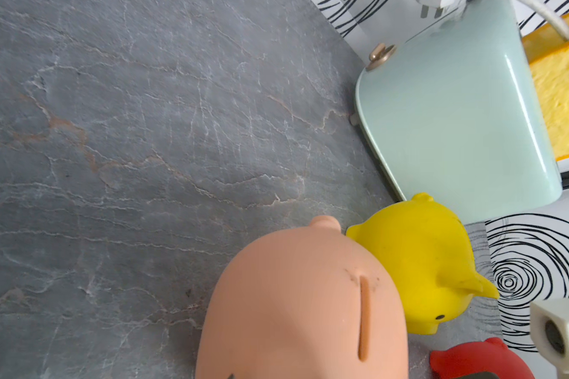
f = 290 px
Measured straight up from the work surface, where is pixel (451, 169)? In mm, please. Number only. 83
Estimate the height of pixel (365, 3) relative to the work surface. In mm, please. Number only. 26
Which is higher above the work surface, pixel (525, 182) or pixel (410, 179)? pixel (525, 182)
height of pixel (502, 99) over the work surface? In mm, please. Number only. 144
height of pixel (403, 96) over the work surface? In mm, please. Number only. 70
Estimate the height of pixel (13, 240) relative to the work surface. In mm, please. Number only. 0
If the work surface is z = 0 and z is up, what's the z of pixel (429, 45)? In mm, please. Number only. 103
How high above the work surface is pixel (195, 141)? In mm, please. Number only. 0
